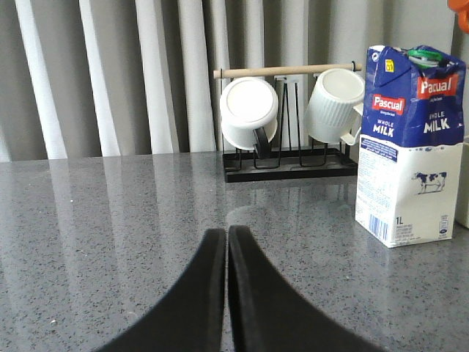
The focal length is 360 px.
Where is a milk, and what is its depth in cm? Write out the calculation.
Location: (410, 146)
Edges: (402, 245), (419, 46)
Apparent span = sqrt((419 - 402)^2 + (245 - 46)^2) = 200 px
Actual span ≈ 19.6 cm
Depth = focal length * actual span / apparent span = 360 * 19.6 / 200 = 35.3 cm
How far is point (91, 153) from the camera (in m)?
0.804
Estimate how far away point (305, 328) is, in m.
0.063
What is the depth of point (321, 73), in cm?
59.6
